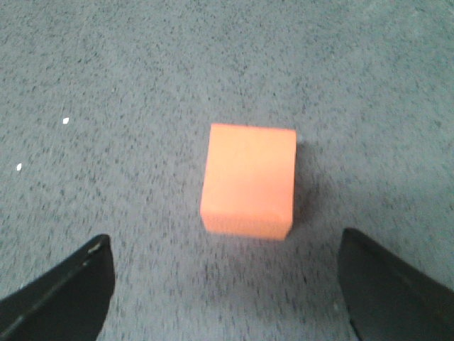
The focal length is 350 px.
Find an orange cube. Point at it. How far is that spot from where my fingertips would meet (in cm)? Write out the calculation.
Where the fingertips would meet: at (233, 258), depth ~ 11.7 cm
Orange cube: at (250, 172), depth ~ 23.0 cm
Forward = object depth - fingertip depth = 23.0 - 11.7 = 11.3 cm
Right of the fingertips ~ 1.4 cm
Down from the fingertips ~ -2.5 cm
Total distance = sqrt(forward**2 + right**2 + down**2) = sqrt(11.3**2 + 1.4**2 + (-2.5)**2) = 11.7 cm
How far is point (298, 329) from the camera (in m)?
0.248
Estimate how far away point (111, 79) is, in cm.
33.4
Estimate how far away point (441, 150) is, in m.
0.296
